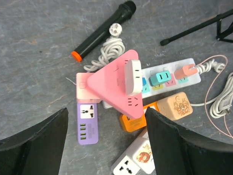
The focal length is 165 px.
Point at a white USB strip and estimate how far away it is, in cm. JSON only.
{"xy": [133, 162], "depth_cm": 36.4}
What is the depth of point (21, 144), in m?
0.072
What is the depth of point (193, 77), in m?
0.480
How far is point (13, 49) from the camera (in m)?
0.436
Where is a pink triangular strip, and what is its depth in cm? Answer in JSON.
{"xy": [113, 85], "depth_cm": 33.9}
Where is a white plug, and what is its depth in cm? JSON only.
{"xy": [132, 76], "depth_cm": 29.2}
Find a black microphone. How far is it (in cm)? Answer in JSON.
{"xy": [103, 28], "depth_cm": 45.1}
